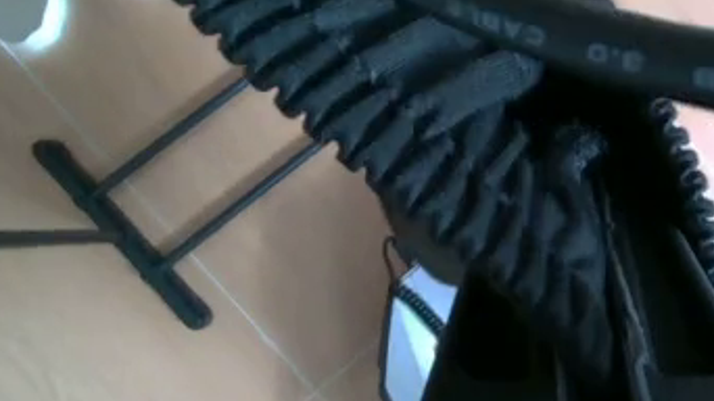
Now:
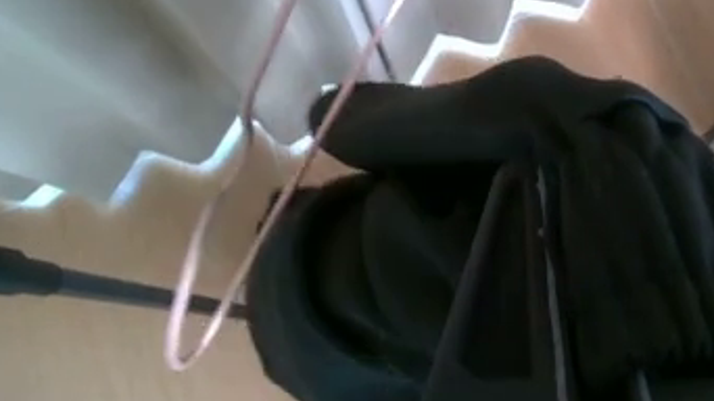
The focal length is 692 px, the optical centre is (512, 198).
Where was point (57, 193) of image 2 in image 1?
out of view
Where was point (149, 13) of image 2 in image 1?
out of view
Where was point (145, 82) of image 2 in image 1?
out of view
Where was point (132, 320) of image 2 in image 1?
out of view
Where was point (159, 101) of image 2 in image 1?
out of view
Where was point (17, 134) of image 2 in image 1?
out of view
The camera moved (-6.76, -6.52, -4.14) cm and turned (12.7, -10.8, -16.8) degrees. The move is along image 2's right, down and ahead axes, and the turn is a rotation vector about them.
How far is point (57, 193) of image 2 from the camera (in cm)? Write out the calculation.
In image 1: out of view, so can't triangulate
Estimated depth ≈ 133.2 cm
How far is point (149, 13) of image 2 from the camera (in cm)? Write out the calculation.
In image 1: out of view, so can't triangulate
Estimated depth ≈ 93.3 cm
